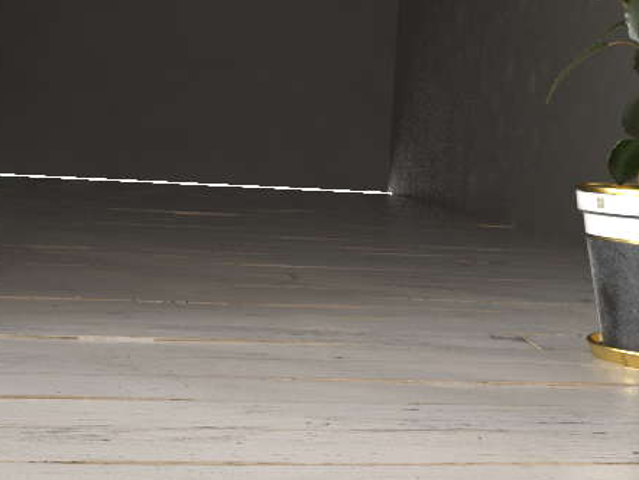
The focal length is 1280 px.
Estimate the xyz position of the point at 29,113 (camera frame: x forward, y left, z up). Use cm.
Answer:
(829, 185, 82)

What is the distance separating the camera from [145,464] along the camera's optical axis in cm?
138

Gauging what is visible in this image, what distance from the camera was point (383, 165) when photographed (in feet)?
28.3

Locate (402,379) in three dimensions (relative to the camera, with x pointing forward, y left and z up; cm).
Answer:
(192, -12, -20)

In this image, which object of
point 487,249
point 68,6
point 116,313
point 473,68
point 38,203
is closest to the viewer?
point 116,313

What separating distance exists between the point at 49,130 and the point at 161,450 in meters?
7.11

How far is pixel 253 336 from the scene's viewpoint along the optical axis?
2237 millimetres

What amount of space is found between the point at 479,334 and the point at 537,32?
3.28m

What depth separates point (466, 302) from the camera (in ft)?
9.41

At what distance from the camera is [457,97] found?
679cm

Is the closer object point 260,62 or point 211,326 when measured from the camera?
point 211,326

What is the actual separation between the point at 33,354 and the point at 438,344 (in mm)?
697

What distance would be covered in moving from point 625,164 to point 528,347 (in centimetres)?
38

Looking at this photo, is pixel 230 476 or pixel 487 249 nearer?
pixel 230 476

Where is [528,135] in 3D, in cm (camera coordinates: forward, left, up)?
(550, -91, 45)

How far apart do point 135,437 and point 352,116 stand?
7165mm

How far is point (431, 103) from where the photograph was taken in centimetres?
741

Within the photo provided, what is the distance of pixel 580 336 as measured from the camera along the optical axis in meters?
2.44

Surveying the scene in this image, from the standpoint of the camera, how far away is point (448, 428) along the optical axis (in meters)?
1.62

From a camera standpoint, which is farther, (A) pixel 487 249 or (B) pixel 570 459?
(A) pixel 487 249

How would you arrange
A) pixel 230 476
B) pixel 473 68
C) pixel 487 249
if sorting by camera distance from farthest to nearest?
pixel 473 68 > pixel 487 249 > pixel 230 476

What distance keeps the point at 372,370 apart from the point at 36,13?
6.74 meters

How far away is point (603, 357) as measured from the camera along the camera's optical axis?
7.11 feet
